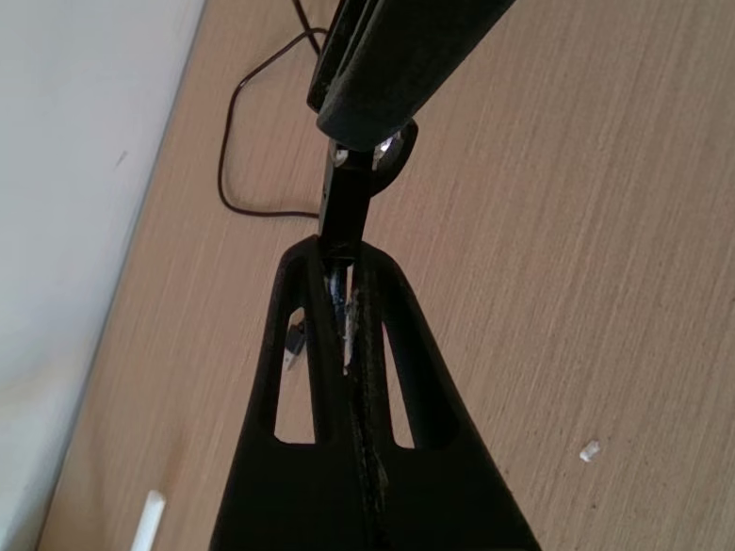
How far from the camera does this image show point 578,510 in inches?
12.62

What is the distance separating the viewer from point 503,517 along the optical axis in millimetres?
76

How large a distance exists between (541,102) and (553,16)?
0.174ft

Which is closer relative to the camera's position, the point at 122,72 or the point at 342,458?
the point at 342,458

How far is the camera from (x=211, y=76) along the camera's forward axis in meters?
0.499

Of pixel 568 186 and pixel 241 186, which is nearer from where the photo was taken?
pixel 568 186

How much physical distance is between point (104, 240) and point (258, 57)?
0.193 meters

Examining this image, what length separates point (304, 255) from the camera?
0.121 metres

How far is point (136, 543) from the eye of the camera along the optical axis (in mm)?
408

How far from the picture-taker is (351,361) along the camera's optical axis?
0.103m

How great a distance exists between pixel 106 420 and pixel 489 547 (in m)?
0.472

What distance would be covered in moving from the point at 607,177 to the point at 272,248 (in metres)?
0.216

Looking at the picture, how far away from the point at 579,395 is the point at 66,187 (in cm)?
37.9

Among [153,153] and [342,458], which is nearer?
[342,458]

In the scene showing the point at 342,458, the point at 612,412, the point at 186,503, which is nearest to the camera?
the point at 342,458

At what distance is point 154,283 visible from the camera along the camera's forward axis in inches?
18.97

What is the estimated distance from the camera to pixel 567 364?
1.103 feet

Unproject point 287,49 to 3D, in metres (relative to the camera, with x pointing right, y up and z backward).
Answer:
(-0.061, 0.172, -0.465)

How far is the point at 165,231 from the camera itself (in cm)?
48.8

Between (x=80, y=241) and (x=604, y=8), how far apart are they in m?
0.392

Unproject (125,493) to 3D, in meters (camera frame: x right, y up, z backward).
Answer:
(-0.187, -0.169, -0.452)

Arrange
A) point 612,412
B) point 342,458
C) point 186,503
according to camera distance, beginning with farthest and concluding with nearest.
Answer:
point 186,503
point 612,412
point 342,458

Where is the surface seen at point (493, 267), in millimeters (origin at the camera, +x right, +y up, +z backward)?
(71, 4, -363)
